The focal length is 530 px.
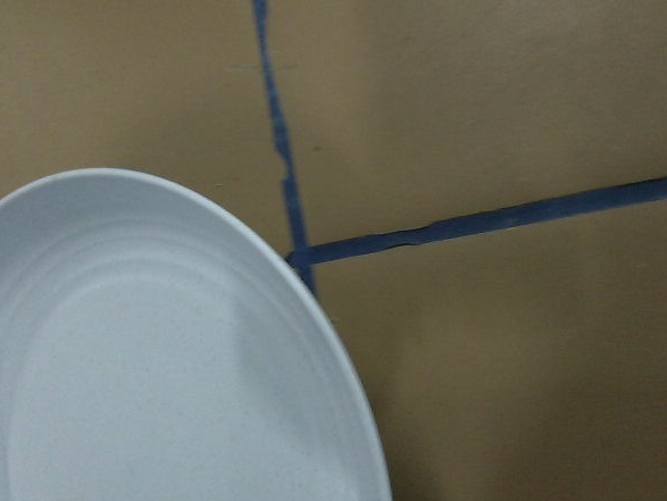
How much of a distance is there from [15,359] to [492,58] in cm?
25.7

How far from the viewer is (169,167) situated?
0.32 m

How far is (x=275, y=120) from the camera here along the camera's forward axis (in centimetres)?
29.9

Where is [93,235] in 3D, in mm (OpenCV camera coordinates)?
(-101, -6, 224)

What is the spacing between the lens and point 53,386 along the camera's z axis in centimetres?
22.1

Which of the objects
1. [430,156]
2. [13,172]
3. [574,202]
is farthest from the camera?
[13,172]

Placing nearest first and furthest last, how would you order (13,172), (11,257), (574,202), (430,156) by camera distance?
(11,257) → (574,202) → (430,156) → (13,172)

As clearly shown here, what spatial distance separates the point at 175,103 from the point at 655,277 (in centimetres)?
27.7

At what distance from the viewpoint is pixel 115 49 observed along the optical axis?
0.34 metres

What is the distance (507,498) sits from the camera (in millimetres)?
249

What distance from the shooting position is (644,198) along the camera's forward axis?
0.753ft

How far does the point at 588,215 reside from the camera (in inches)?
9.36

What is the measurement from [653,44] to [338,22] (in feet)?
0.50

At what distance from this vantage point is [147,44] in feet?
1.10

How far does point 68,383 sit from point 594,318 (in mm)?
229

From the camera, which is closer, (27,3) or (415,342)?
(415,342)

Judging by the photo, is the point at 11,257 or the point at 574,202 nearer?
the point at 11,257

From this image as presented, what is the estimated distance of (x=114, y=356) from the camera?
0.693 ft

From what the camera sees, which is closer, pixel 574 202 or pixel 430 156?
pixel 574 202

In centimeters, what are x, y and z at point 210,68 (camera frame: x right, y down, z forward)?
(-7.3, -10.9, 31.6)

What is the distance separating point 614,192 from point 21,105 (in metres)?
0.38

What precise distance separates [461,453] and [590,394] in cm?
6.7

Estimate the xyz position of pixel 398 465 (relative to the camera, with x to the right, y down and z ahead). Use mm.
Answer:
(33, 110, 267)
